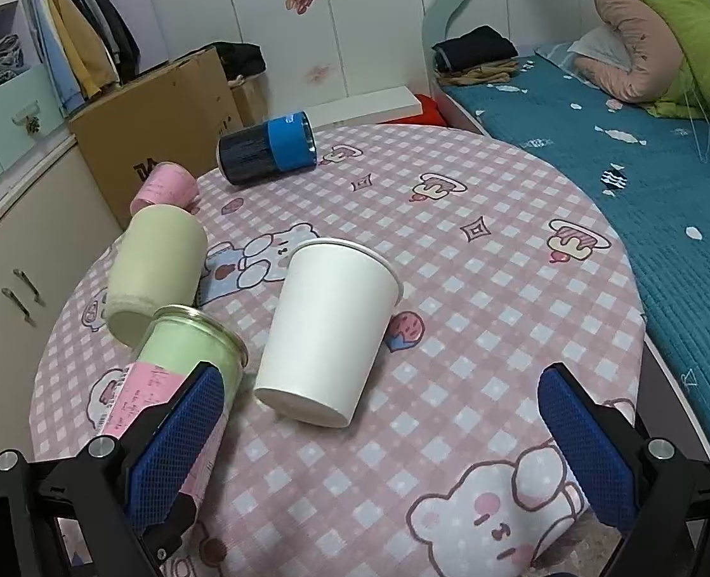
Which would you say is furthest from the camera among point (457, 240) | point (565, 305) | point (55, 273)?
point (55, 273)

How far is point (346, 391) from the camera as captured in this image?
0.616 ft

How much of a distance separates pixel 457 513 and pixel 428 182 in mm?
301

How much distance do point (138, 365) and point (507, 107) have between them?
4.208 ft

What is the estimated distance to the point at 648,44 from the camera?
82.7 cm

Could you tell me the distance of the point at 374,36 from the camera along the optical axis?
4.700ft

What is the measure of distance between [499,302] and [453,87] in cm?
137.7

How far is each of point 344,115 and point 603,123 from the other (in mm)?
965

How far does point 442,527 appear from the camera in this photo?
159mm

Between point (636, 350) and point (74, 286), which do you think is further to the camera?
point (74, 286)

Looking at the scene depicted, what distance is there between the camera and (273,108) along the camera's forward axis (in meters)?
1.62

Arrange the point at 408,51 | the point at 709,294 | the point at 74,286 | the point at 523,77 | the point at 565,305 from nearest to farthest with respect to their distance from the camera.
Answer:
the point at 565,305 → the point at 709,294 → the point at 74,286 → the point at 523,77 → the point at 408,51

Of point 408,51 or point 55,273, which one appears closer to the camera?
point 55,273

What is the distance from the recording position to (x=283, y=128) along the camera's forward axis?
0.41 meters

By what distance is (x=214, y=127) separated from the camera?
1.01 metres

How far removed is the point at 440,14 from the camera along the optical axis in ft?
4.43

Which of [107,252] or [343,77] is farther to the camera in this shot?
[343,77]

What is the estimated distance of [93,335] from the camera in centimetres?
32.3

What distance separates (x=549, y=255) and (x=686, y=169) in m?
0.88

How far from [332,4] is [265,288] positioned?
1543 millimetres

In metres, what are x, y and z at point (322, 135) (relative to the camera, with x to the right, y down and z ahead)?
(-0.048, -0.213, 0.518)

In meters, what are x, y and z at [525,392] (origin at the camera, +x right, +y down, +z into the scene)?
(0.094, 0.059, 0.198)

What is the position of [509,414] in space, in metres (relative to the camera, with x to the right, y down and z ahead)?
(0.082, 0.069, 0.192)
